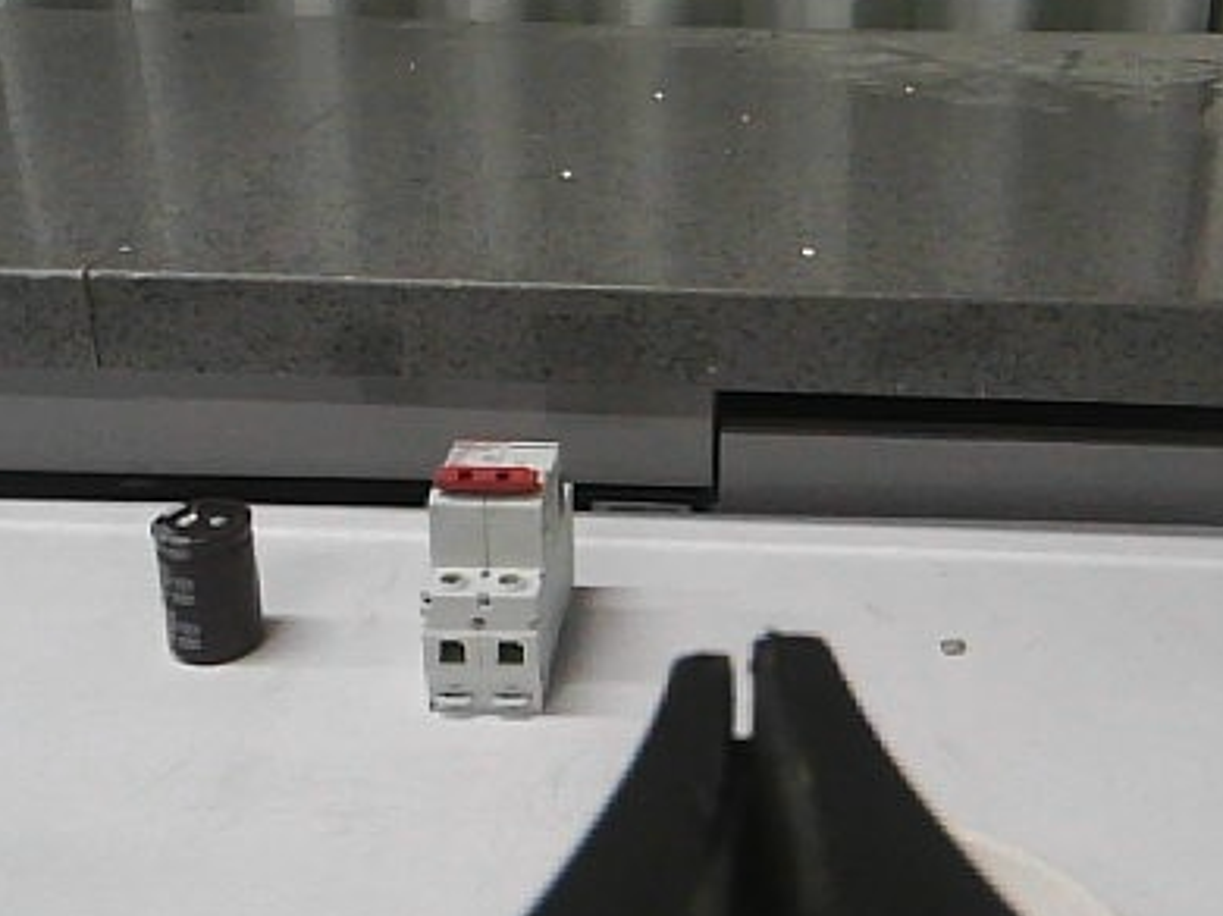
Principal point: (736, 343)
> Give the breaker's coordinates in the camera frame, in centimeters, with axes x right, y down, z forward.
(-7.1, 5.1, 46.6)
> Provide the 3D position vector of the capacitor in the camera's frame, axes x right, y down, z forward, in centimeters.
(-16.5, 6.5, 48.2)
